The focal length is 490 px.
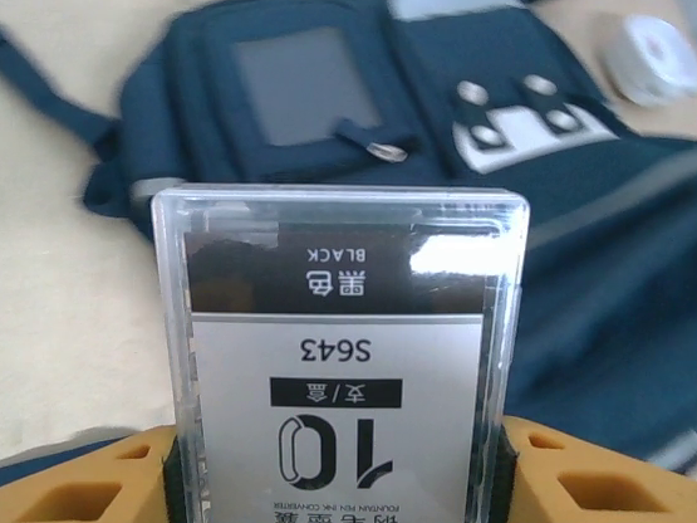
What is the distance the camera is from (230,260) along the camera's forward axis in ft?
0.238

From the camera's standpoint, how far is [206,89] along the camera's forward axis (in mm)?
298

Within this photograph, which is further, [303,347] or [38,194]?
[38,194]

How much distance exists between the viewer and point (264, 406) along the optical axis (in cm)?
7.8

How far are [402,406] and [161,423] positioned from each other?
0.831 ft

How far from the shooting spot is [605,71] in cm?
55.5

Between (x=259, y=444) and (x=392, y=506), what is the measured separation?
0.083ft

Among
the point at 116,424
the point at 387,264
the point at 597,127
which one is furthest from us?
the point at 597,127

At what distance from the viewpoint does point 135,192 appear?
0.268 metres

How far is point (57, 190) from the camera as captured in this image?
296mm

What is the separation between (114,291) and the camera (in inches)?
11.64

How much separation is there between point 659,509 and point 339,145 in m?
0.267

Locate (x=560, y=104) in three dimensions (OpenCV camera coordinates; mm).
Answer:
(151, -112, 355)

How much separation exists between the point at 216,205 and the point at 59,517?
53mm

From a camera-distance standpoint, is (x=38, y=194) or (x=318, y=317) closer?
(x=318, y=317)

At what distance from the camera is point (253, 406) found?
0.078 m

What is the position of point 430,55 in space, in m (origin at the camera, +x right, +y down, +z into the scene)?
(0.057, -0.144, 0.346)

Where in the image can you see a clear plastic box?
[334, 346]
